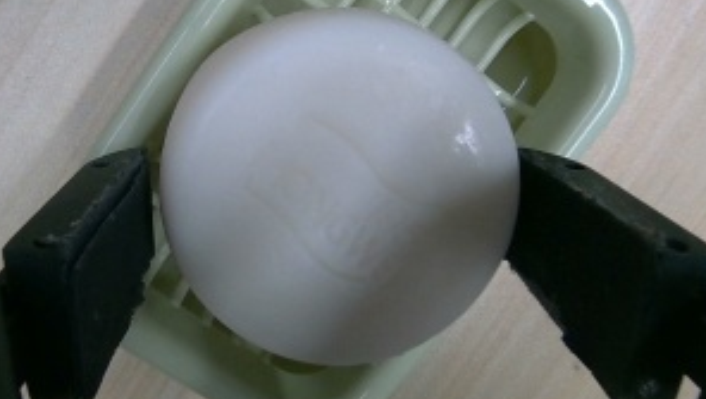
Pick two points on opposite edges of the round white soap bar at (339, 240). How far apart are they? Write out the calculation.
Physical size ≈ 5.3 cm
Opposite edges: (339, 10), (339, 364)
Size in pixels = 364 - 10 = 354 px
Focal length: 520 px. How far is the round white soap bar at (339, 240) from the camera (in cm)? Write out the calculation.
Depth = focal length * physical size / size in pixels = 520 * 5.3 / 354 = 7.8 cm
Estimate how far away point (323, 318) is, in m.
0.077
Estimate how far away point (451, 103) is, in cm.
7.4
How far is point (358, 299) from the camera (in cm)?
7.7
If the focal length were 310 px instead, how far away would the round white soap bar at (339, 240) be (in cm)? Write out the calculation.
Depth = focal length * physical size / size in pixels = 310 * 5.3 / 354 = 4.6 cm
